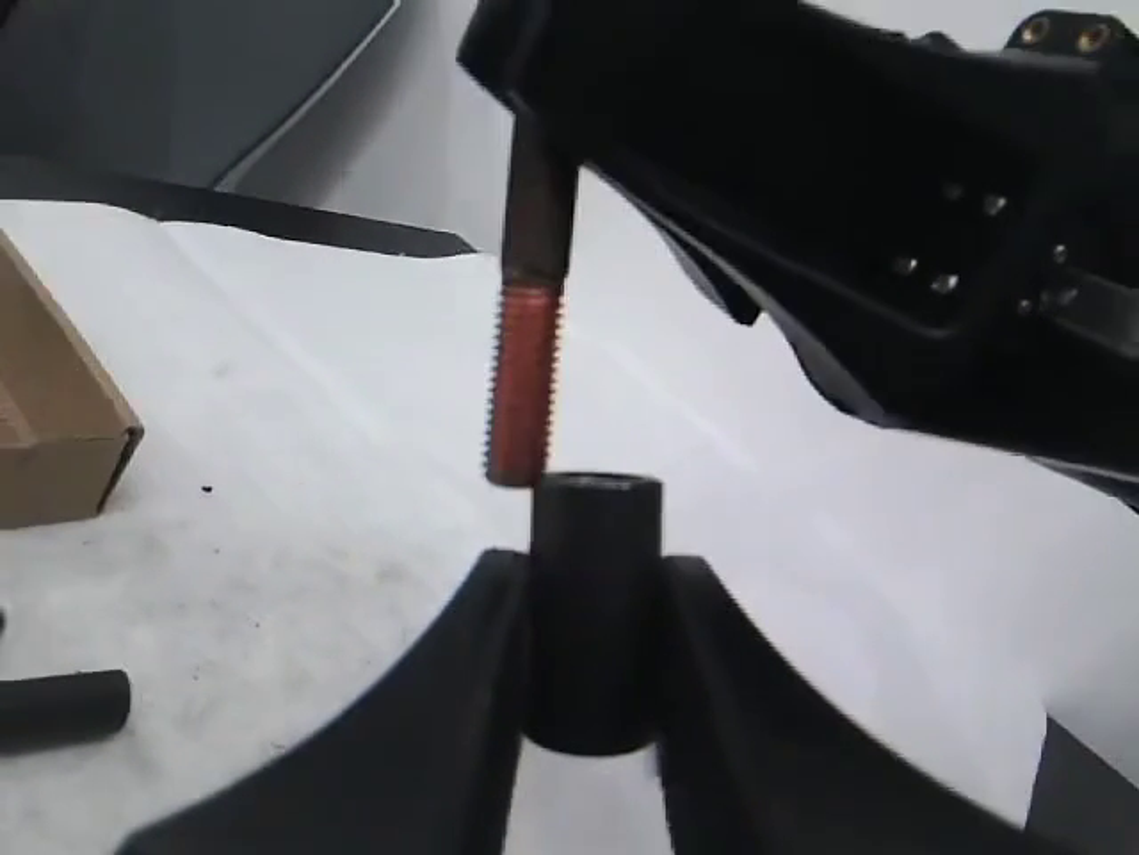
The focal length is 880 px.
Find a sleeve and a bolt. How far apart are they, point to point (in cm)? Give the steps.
Sleeve: at (598, 517), depth ≈ 10.8 cm
Bolt: at (525, 383), depth ≈ 10.8 cm
Offset across the image ≈ 1.9 cm
Depth offset = 10.8 - 10.8 = 0.0 cm
Distance = sqrt(offset across the image^2 + depth offset^2) = sqrt(1.9^2 + 0.0^2) = 1.9 cm
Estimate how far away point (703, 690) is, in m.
0.08
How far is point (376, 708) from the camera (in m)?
0.08
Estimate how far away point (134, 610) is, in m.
0.30
